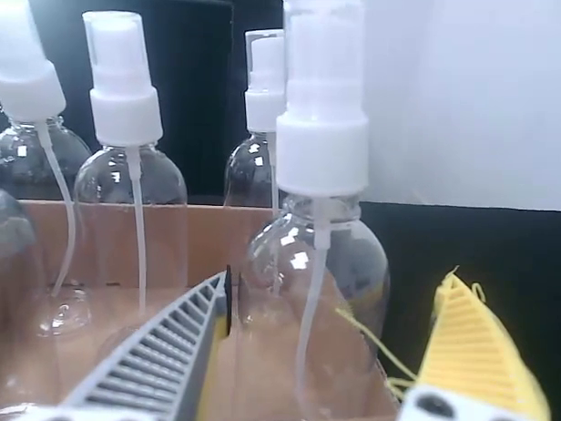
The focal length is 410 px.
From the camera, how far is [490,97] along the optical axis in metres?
0.962

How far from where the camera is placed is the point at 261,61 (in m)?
0.164

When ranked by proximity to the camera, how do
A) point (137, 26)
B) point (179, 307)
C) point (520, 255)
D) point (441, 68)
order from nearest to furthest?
point (179, 307), point (137, 26), point (520, 255), point (441, 68)

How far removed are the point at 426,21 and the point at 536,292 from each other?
97.8 centimetres

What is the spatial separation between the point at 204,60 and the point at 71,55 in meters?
0.144

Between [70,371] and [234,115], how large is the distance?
0.370 m

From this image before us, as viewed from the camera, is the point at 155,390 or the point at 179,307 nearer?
the point at 155,390

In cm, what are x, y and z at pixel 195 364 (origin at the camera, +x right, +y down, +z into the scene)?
(-1.9, 3.3, 9.1)

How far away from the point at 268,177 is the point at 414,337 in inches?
5.64

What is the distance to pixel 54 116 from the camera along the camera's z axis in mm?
163

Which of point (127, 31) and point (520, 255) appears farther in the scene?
point (520, 255)

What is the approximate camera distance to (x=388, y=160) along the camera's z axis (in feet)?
4.649

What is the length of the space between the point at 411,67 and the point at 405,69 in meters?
0.027

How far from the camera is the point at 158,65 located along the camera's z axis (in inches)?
18.25

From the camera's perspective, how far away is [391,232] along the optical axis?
0.398 m

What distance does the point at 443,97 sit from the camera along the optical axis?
1101 millimetres

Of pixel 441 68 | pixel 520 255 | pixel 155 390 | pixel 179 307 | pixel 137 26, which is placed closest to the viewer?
pixel 155 390

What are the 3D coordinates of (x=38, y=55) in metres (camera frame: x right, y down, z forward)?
(-0.088, -0.056, 0.149)

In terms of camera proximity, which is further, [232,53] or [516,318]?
[232,53]

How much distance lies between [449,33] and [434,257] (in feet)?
2.892

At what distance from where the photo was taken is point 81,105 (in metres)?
0.472

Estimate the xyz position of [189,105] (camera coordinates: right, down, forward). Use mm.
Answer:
(-106, -123, 485)

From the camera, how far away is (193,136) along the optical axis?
0.501 metres
